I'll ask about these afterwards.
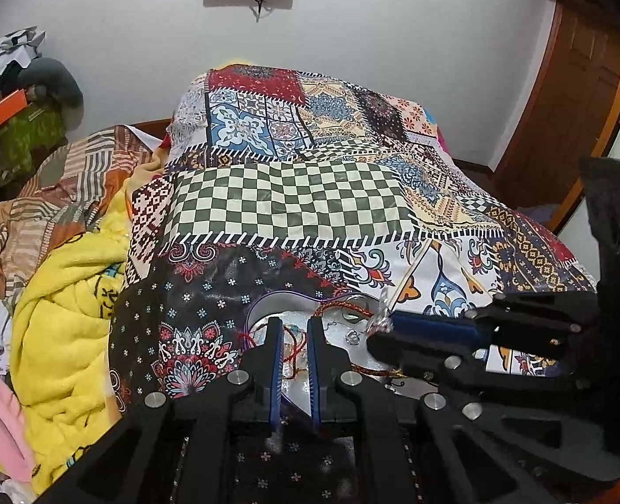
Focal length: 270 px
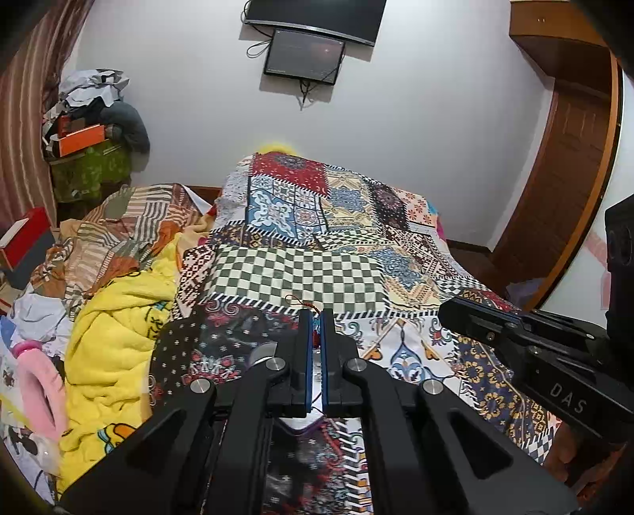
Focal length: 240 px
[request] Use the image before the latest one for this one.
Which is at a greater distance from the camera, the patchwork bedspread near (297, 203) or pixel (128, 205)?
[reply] pixel (128, 205)
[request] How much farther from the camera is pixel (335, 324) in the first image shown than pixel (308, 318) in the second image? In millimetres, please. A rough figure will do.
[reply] 72 mm
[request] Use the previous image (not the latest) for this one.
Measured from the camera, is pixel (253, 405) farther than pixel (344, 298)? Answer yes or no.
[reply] no
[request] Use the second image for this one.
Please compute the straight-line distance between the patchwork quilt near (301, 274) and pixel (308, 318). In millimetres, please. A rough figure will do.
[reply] 255 mm
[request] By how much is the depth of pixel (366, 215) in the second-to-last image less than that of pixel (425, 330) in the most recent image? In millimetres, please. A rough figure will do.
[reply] 42 mm
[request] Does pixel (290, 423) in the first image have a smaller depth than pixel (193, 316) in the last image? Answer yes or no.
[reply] yes
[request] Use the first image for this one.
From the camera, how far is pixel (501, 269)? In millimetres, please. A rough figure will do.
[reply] 283 mm
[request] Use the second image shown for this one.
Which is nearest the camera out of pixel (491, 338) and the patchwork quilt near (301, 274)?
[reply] pixel (491, 338)
